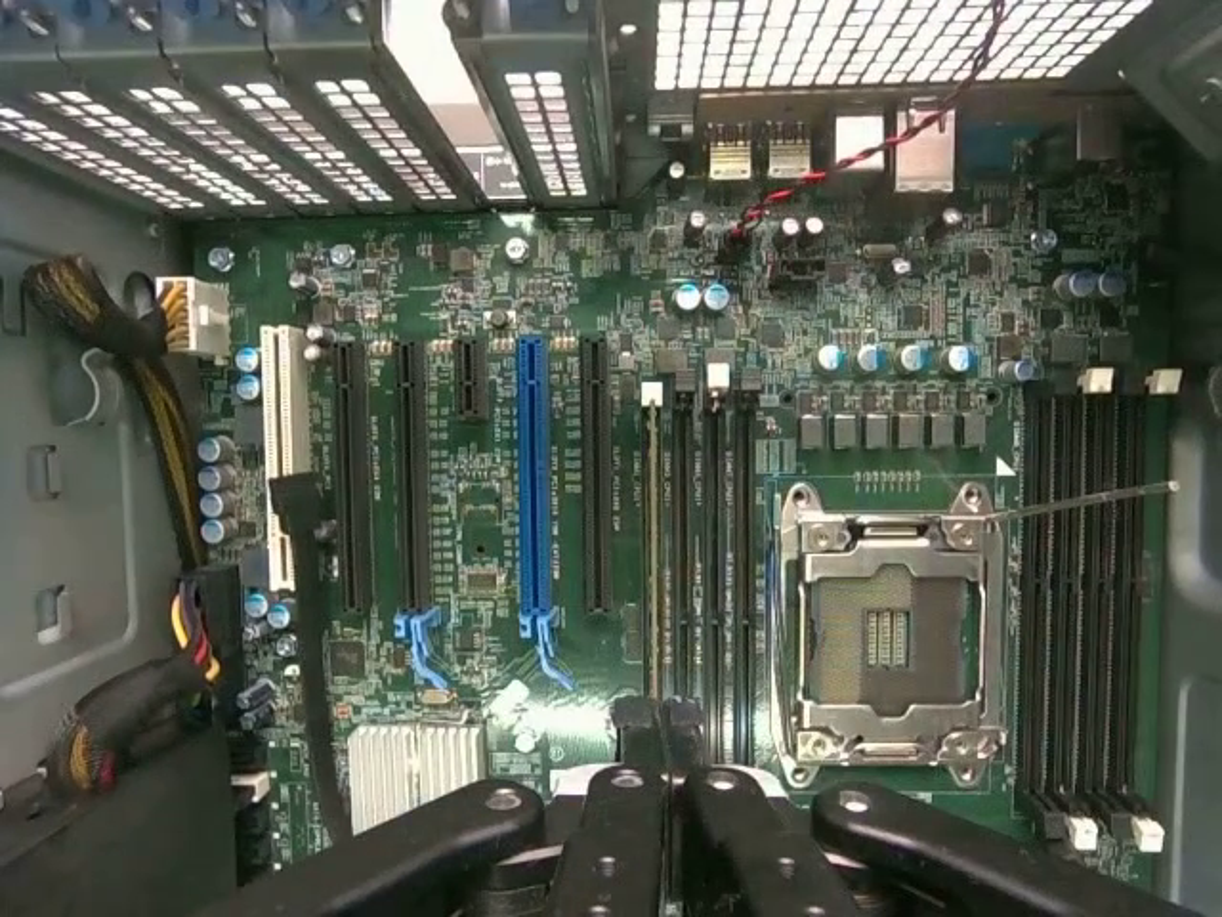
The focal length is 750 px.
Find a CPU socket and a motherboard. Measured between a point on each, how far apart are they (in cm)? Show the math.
CPU socket: at (888, 619), depth ~ 24.8 cm
Motherboard: at (659, 449), depth ~ 24.8 cm
Difference in the image plane ~ 9.4 cm
Depth difference = 24.8 - 24.8 = 0.0 cm
Distance = sqrt(difference in the image plane**2 + depth difference**2) = sqrt(9.4**2 + 0.0**2) = 9.4 cm
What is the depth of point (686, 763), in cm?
12.5
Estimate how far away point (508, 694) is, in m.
0.257
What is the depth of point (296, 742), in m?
0.261
